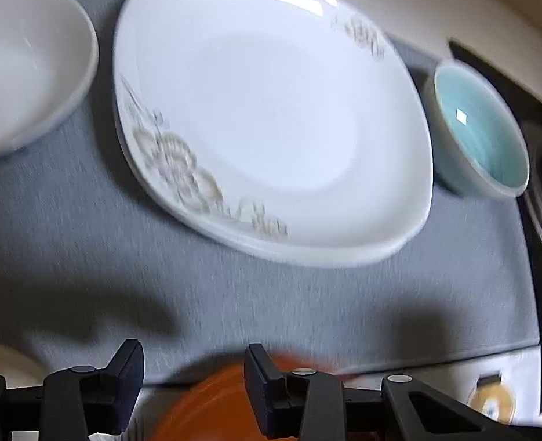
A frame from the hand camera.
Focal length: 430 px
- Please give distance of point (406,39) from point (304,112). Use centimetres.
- 21.0 cm
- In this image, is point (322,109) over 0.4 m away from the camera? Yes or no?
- no
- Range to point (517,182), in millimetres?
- 330 mm
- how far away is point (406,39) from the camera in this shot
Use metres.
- 0.412 m
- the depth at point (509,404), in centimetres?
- 29.9 cm
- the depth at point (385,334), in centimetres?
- 26.3 cm
